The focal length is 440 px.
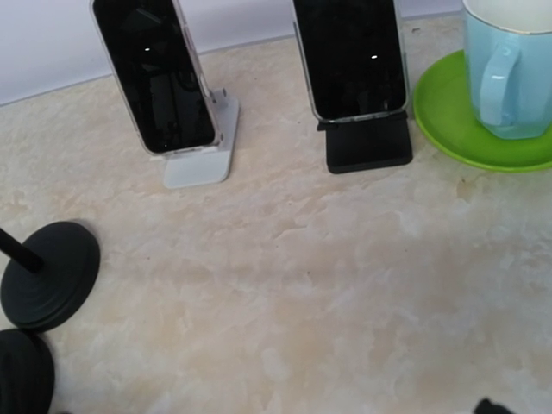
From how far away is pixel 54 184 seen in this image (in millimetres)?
475

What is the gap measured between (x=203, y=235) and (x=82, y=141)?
246 millimetres

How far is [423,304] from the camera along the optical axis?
277 millimetres

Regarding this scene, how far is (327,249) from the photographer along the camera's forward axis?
1.058 ft

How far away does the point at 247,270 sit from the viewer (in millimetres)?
333

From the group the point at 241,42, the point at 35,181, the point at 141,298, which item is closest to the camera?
the point at 141,298

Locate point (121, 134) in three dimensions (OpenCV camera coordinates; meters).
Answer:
(-0.173, -0.084, 0.488)

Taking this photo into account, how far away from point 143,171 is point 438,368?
1.075ft

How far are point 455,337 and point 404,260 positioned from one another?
6.4cm

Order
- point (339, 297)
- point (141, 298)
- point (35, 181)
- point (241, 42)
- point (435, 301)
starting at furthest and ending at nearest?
point (241, 42)
point (35, 181)
point (141, 298)
point (339, 297)
point (435, 301)

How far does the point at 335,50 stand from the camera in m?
0.305

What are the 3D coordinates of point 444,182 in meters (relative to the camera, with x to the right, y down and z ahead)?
(0.133, -0.019, 0.325)

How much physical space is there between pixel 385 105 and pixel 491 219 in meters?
0.114

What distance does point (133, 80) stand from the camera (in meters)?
0.352

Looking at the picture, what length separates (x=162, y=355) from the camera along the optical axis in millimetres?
311

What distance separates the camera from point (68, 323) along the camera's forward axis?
1.162ft

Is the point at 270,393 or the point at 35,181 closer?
the point at 270,393

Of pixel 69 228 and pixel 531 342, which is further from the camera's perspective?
pixel 69 228

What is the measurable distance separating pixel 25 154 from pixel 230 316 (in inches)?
15.70

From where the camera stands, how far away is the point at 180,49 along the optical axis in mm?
331

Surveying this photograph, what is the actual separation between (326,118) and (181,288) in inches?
6.87

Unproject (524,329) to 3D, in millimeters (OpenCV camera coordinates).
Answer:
(157, 76, 246)

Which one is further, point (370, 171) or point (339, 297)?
point (370, 171)
